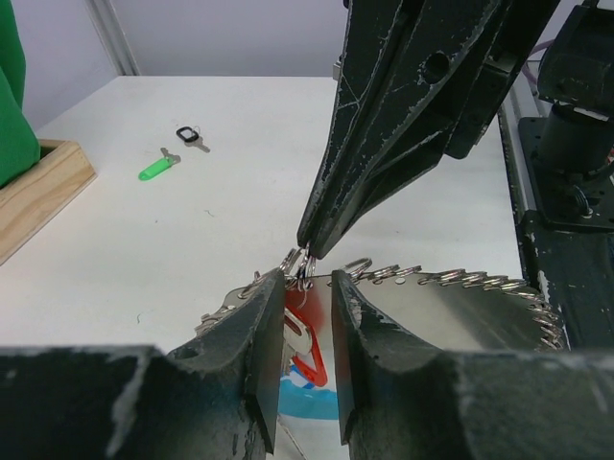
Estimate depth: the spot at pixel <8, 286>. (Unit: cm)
Somewhere near 35.7 cm.
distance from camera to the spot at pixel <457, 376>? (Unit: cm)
Its depth is about 3.2 cm.
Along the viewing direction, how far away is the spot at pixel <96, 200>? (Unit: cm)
The camera is 44.5 cm from the spot at pixel <96, 200>.
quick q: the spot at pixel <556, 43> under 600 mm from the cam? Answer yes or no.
Yes
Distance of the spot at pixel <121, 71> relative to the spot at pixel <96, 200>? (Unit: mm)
473 mm
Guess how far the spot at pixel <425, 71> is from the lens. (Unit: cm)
12.0 cm, roughly.
